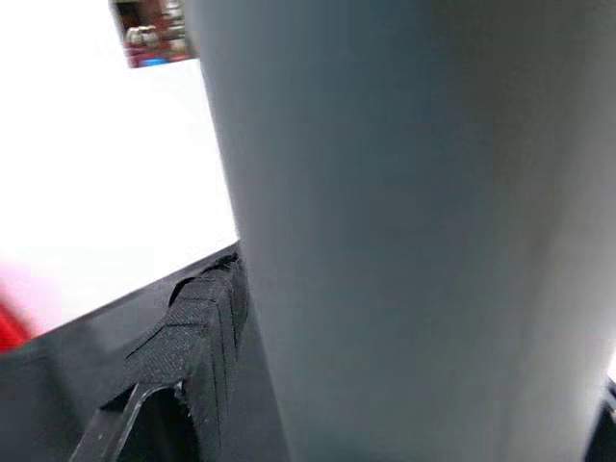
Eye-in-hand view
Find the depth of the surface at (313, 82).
3.8 cm
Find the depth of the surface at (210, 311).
7.3 cm
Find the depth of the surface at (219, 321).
7.4 cm
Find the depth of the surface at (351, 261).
4.7 cm
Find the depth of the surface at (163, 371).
6.1 cm
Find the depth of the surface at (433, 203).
4.3 cm
